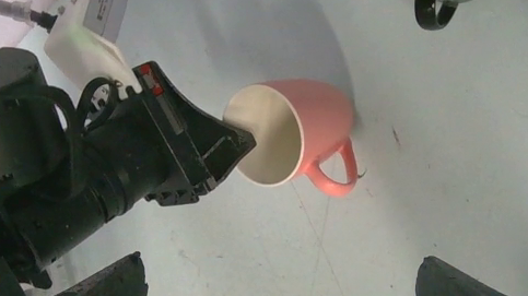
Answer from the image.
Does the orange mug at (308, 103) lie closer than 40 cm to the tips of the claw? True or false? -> true
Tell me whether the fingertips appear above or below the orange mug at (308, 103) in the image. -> below
